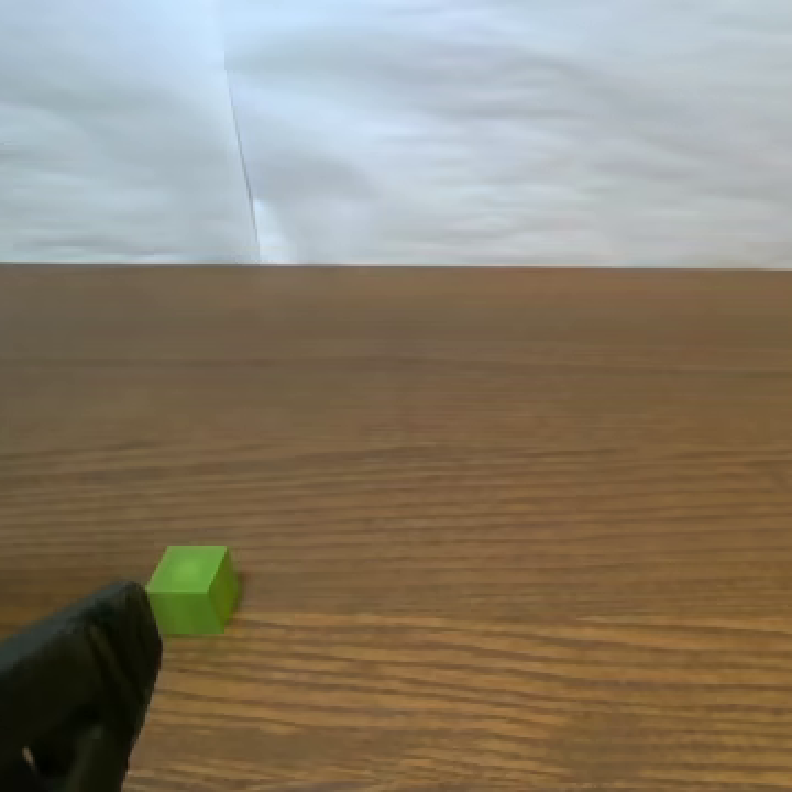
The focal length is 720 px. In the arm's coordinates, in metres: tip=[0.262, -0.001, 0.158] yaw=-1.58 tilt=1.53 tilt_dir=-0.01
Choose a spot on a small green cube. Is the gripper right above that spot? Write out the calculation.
Small green cube: at (190, 586)
Where the gripper would land: below the image
Error right in the image ≈ -0.129 m
Error up in the image ≈ 0.138 m
Image right, in the arm's axes = (cos(yaw), sin(yaw)) = (cos(-1.58), sin(-1.58)) = (-0.009, -1.000)
Image up, in the arm's axes = (-sin(yaw), cos(yaw)) = (1.000, -0.009)
Move = error right * image right + error up * image up = -0.129 * (-0.009, -1.000) + 0.138 * (1.000, -0.009) = (0.139, 0.128) m
New position = tip + move = (0.262, -0.001) + (0.139, 0.128) = (0.401, 0.127) m
Length of the move = sqrt(0.139^2 + 0.128^2) = 0.189 m
Lined up (within 0.02 m)? 0.189 >= 0.02, so no
